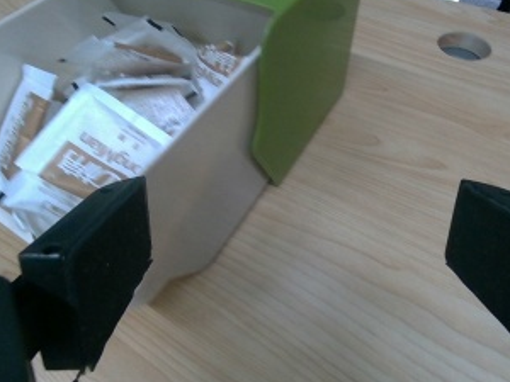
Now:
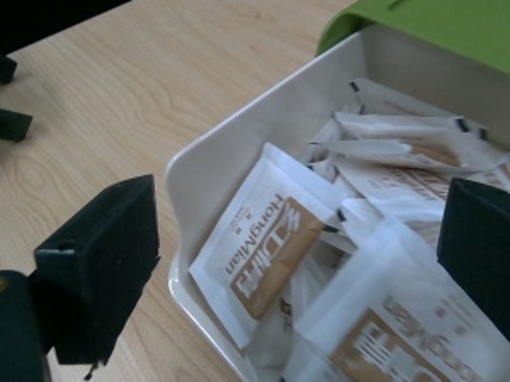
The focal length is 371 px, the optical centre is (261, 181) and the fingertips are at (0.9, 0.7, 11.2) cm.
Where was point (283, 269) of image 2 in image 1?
[24, 140]
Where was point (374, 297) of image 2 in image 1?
[73, 134]
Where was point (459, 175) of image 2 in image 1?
[181, 69]
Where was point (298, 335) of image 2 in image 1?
[19, 168]
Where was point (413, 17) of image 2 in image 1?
out of view
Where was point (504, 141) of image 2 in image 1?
[205, 38]
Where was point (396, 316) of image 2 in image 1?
[90, 144]
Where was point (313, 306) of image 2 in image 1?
[30, 148]
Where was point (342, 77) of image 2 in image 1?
[93, 12]
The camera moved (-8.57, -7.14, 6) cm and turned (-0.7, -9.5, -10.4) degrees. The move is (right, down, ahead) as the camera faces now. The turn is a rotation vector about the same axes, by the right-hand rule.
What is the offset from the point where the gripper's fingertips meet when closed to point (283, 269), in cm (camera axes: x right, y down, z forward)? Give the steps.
In image 1: (24, 140)
Lens distortion: small
With the camera's turn undone = (24, 140) rotated by (0.7, 9.5, 10.4) degrees = (113, 106)
Parallax in x = 113 − 283 = -170 px
Pixels from centre = 113 − 261 = -148 px
Depth = (focal length × move right − pixels from centre × move ahead) / parallax = (371 × (-8.57) − (-148) × 6) / (-170) = (-3179.47 − (-888)) / (-170) = -2291.47 / (-170) = 13.5 cm
Right of the camera = (x − centre x) × depth / focal length = (283 − 261) × 13.5 / 371 = 0.8 cm
Down from the camera = (y − centre y) × depth / focal length = (269 − 181) × 13.5 / 371 = 3.2 cm
From the fingertips = (right, down, depth) − fingertips = (0.8, 3.2, 13.5) − (0.9, 0.7, 11.2) = (-0.1, 2.5, 2.3) cm
Between the fingers? no
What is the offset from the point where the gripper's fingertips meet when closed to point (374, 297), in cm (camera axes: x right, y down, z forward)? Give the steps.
In image 1: (73, 134)
Lens distortion: small
With the camera's turn undone = (73, 134) rotated by (0.7, 9.5, 10.4) degrees = (155, 107)
Parallax in x = 155 − 374 = -219 px
Pixels from centre = 155 − 261 = -106 px
Depth = (focal length × move right − pixels from centre × move ahead) / parallax = (371 × (-8.57) − (-106) × 6) / (-219) = (-3179.47 − (-636)) / (-219) = -2543.47 / (-219) = 11.6 cm
Right of the camera = (x − centre x) × depth / focal length = (374 − 261) × 11.6 / 371 = 3.5 cm
Down from the camera = (y − centre y) × depth / focal length = (297 − 181) × 11.6 / 371 = 3.6 cm
From the fingertips = (right, down, depth) − fingertips = (3.5, 3.6, 11.6) − (0.9, 0.7, 11.2) = (2.6, 2.9, 0.4) cm
Between the fingers? no
